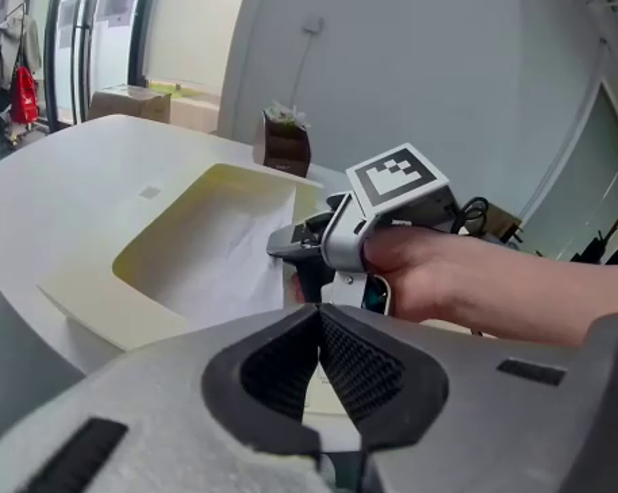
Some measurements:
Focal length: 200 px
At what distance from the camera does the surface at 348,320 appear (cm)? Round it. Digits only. 10
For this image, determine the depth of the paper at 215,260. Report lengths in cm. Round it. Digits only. 24
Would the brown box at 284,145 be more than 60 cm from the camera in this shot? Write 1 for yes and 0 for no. 0
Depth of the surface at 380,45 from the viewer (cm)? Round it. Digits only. 62
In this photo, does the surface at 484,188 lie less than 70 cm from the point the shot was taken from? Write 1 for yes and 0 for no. 0
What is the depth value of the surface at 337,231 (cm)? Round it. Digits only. 15
